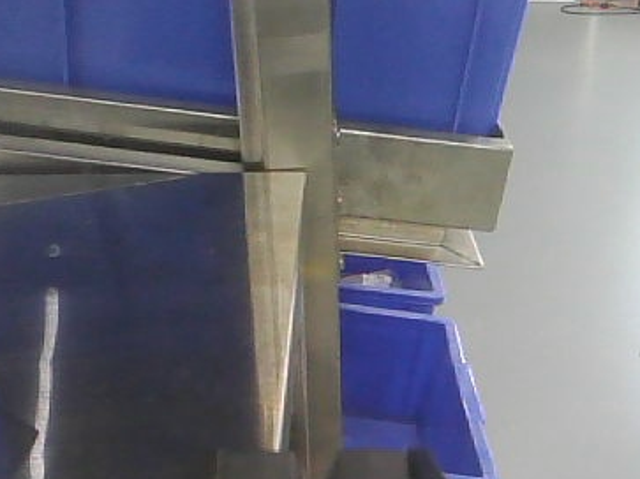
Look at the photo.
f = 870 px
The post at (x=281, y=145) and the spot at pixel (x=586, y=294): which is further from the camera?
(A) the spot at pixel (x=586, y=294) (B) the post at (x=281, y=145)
(A) the spot at pixel (x=586, y=294)
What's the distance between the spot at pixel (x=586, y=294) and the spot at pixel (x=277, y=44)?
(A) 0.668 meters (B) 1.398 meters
(B) 1.398 meters
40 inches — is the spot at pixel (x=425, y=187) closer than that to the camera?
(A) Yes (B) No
(A) Yes
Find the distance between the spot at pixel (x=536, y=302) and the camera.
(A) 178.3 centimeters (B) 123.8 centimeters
(A) 178.3 centimeters
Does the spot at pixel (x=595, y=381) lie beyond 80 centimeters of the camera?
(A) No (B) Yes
(B) Yes
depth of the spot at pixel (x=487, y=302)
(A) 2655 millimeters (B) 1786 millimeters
(B) 1786 millimeters
